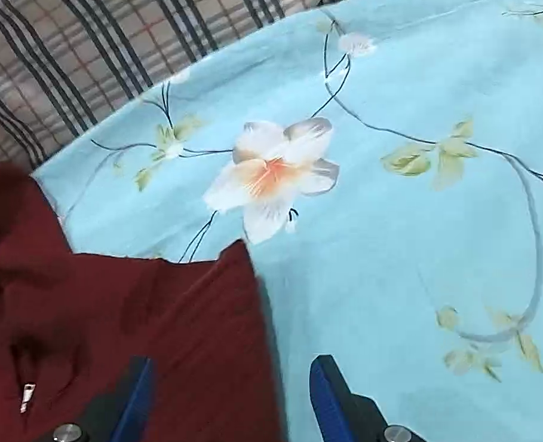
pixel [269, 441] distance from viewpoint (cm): 13.8
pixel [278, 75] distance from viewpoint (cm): 31.7
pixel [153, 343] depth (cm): 19.8
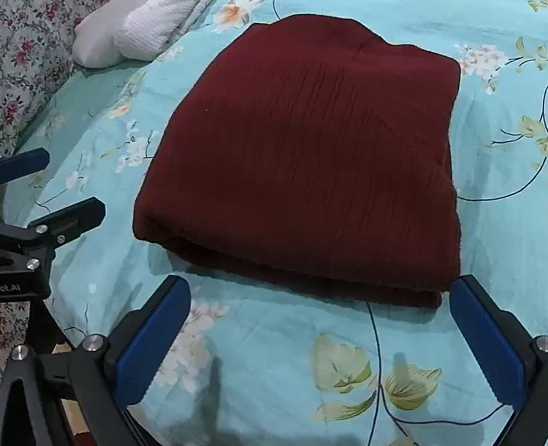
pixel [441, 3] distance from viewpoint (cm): 27.7
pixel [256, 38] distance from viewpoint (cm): 25.7
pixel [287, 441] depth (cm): 15.7
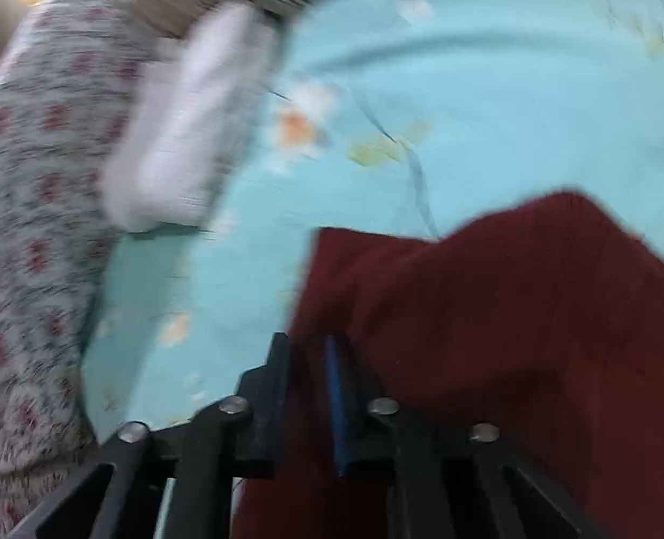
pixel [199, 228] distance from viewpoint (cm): 36.3
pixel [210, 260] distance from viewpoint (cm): 30.8
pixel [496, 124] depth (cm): 16.4
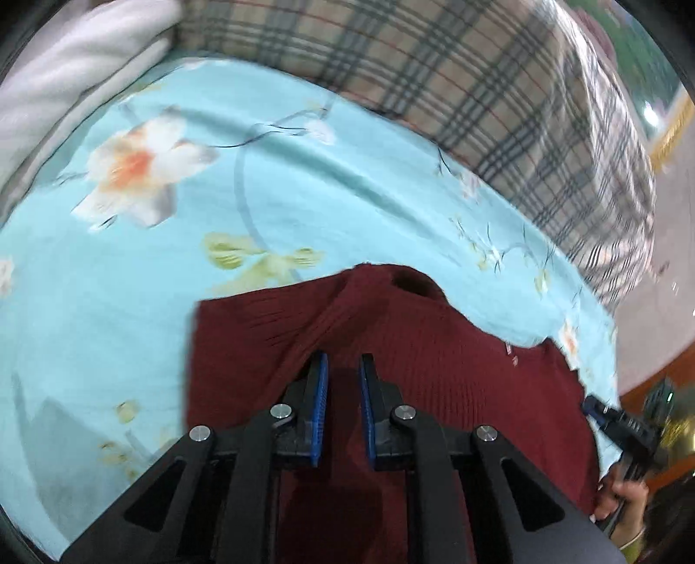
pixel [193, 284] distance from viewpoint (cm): 12.2
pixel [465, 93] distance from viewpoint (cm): 21.5
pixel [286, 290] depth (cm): 14.0
